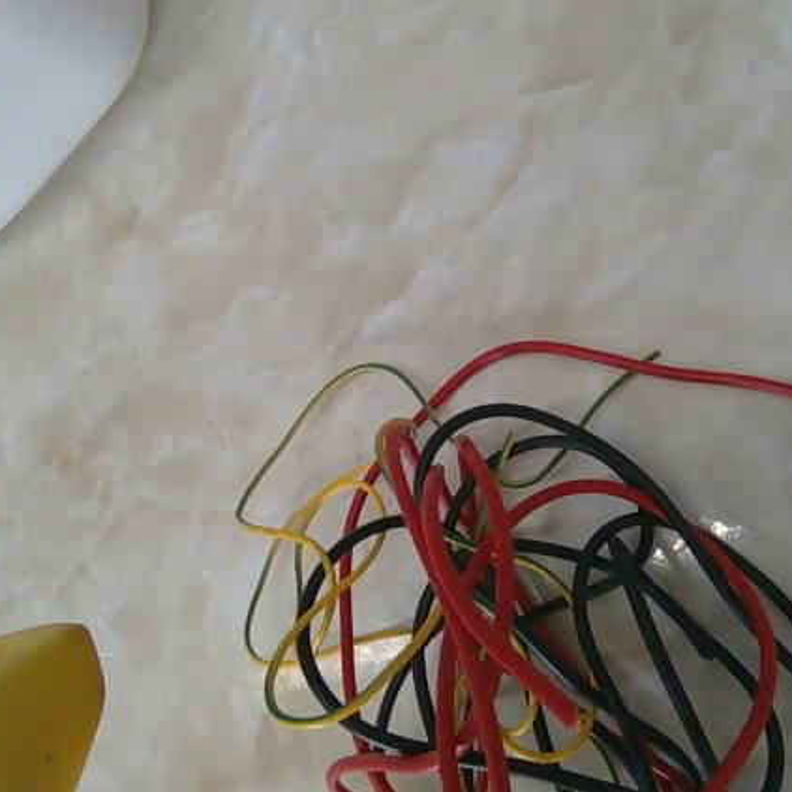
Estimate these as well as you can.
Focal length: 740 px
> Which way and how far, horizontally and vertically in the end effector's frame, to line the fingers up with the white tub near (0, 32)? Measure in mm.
left 141 millimetres, then up 72 millimetres
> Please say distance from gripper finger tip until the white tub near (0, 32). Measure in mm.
approx 241 millimetres
